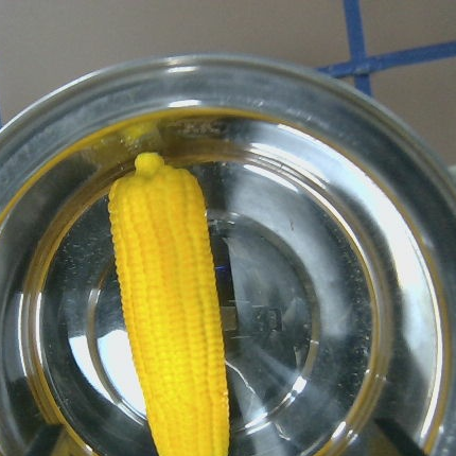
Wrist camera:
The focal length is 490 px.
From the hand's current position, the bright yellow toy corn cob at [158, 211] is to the left.
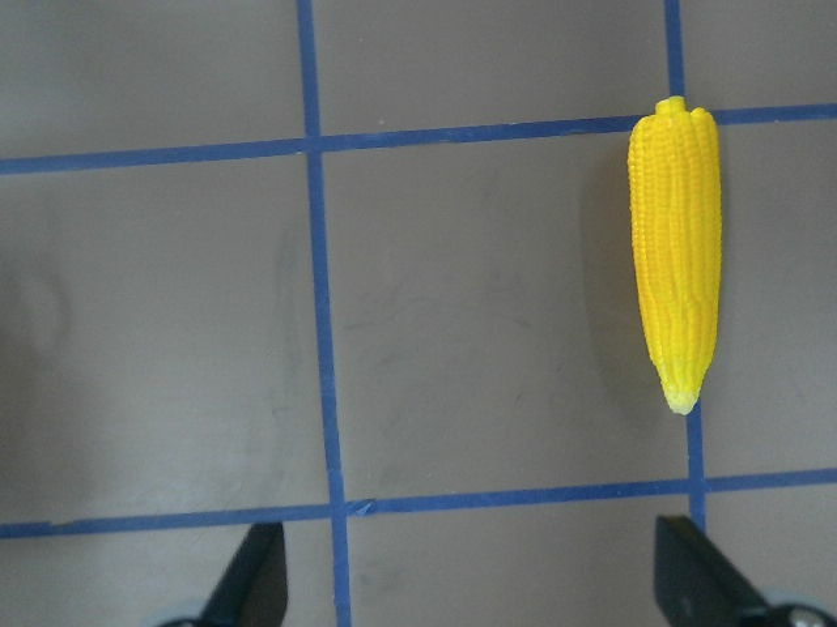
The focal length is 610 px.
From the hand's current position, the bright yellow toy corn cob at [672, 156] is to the right.
